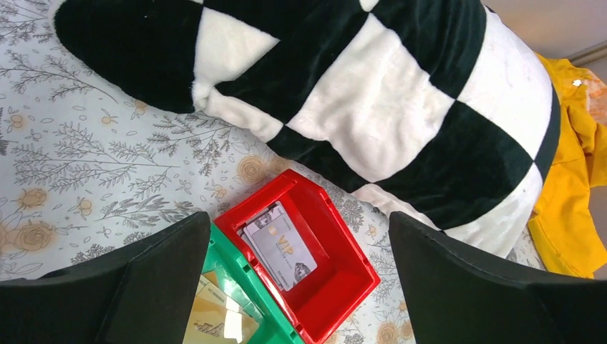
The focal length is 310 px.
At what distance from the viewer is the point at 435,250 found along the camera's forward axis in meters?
0.097

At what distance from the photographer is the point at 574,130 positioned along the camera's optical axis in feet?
2.146

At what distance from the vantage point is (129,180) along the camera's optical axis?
0.352 meters

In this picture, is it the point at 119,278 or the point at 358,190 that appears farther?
the point at 358,190

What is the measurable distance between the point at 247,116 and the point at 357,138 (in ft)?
0.411

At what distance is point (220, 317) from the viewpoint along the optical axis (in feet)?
1.188

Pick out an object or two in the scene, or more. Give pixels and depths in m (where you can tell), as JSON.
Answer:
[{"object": "green bin", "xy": [236, 276]}, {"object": "silver VIP card", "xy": [280, 248], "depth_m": 0.398}]

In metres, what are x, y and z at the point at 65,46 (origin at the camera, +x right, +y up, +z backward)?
(-0.262, 0.140, -0.333)

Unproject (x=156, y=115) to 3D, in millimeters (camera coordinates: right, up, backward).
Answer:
(-183, 74, -376)

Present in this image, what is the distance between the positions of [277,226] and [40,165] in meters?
0.266

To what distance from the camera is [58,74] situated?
1.108 ft

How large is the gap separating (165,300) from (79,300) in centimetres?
4.1

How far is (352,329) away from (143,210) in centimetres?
32.9

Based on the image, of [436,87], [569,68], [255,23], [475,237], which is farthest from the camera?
[569,68]

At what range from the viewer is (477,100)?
1.141 feet

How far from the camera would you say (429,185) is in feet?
1.266

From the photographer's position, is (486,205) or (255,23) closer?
(255,23)

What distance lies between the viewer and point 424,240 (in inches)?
4.16
